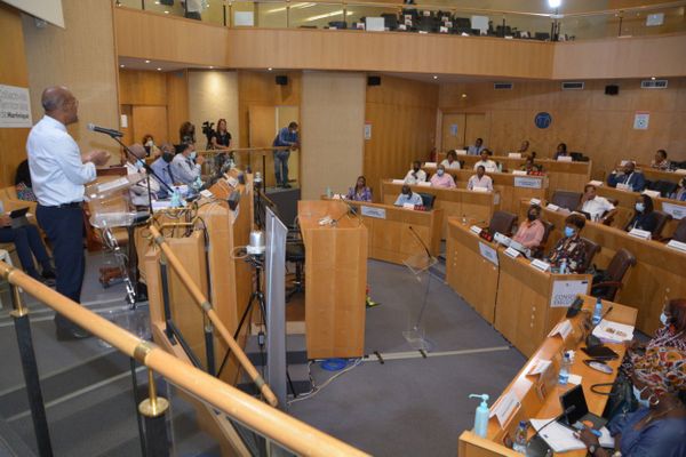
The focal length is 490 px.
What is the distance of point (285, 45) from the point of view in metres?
11.0

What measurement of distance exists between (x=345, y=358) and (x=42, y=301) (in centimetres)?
396

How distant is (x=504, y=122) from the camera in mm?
14734

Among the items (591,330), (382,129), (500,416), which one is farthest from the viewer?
(382,129)

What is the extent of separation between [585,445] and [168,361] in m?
2.53

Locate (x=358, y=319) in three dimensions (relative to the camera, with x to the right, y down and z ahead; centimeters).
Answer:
(16, 97, 522)

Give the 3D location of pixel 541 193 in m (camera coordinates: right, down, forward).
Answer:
(4.18, -0.73, 10.30)

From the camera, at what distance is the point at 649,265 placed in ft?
19.1

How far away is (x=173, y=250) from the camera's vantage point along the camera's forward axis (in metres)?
3.34

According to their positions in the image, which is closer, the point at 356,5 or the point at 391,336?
the point at 391,336

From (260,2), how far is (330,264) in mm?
8195

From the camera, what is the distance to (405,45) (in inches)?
442

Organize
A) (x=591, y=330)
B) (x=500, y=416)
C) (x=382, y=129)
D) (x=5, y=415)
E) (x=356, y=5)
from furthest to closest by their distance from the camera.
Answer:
(x=382, y=129) → (x=356, y=5) → (x=591, y=330) → (x=500, y=416) → (x=5, y=415)

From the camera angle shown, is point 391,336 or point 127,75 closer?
point 391,336

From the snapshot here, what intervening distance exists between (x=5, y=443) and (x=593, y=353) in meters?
3.76

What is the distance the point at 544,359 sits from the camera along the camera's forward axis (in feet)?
11.1

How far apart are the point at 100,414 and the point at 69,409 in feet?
0.75

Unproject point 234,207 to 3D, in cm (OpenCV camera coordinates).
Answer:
(-96, -19, 434)

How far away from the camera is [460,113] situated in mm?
15398

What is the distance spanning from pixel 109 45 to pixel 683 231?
8496 millimetres

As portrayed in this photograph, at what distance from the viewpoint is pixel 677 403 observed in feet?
8.61

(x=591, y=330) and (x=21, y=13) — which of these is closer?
(x=591, y=330)

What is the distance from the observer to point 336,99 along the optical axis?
11.9 meters
